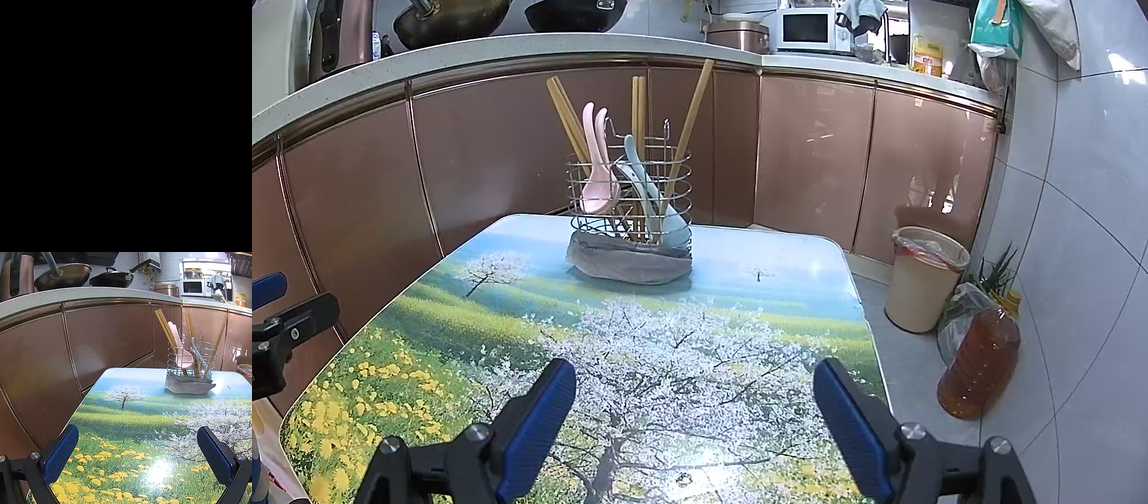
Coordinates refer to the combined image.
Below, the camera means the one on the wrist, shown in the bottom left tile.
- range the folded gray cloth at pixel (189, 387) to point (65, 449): 36.5 centimetres
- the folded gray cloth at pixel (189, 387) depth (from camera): 37.1 centimetres
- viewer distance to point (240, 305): 105.2 centimetres
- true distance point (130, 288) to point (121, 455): 160.4 centimetres
